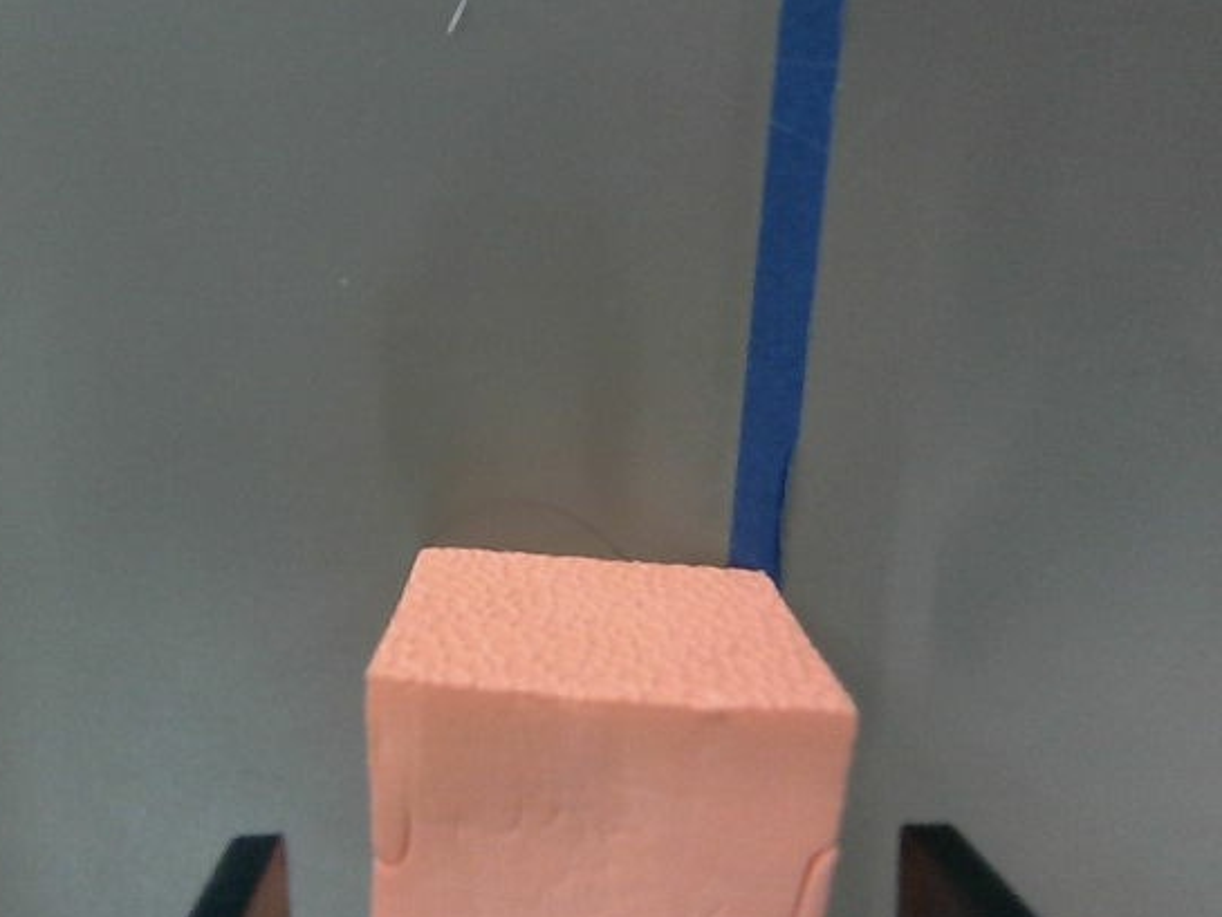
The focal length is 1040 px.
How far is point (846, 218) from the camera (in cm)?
16.9
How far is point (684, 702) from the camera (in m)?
0.123
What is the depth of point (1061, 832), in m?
0.188
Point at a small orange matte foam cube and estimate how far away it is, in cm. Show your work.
Position in the image: (611, 743)
Edges: (373, 783), (844, 783)
Apparent span = 844 - 373 = 471 px
Actual span ≈ 5.6 cm
Depth = focal length · actual span / apparent span = 1040 · 5.6 / 471 = 12.4 cm
